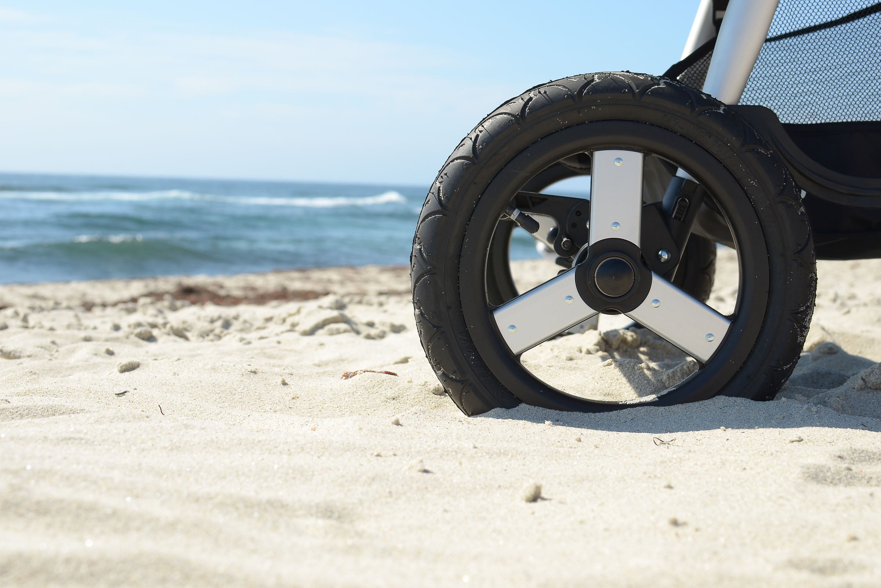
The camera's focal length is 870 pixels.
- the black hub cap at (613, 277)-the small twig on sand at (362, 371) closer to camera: the black hub cap
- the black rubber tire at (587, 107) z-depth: 621 mm
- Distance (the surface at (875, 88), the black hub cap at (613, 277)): 285 mm
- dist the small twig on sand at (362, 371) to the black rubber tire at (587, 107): 303 mm
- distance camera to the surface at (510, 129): 620 mm
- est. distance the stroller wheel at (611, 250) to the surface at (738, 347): 114 mm
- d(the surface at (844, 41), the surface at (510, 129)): 301 mm
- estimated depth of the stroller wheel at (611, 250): 631 mm
